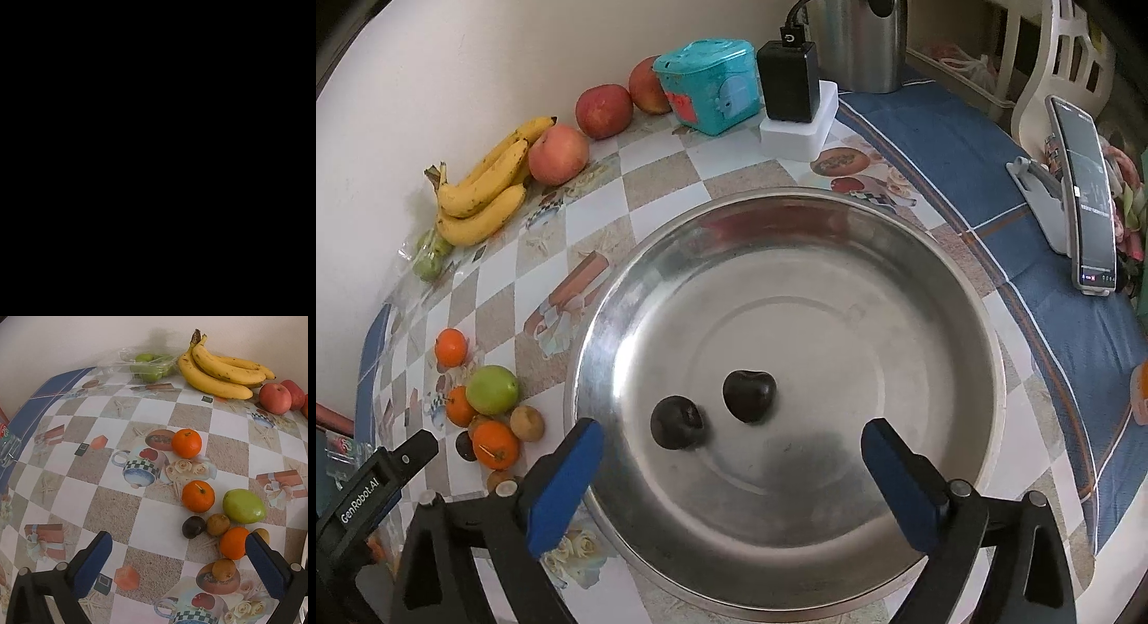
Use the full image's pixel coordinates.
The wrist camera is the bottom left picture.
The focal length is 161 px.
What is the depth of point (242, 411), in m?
0.266
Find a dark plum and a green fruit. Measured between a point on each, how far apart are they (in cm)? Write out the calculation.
Dark plum: pixel (193, 527), depth ≈ 16.1 cm
Green fruit: pixel (243, 506), depth ≈ 16.0 cm
Offset in the image plane ≈ 5.8 cm
Depth offset = 16.1 - 16.0 = 0.1 cm
Distance = sqrt(offset in the image plane^2 + depth offset^2) = sqrt(5.8^2 + 0.1^2) = 5.8 cm
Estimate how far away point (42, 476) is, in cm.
20.4
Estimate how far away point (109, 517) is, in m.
0.184
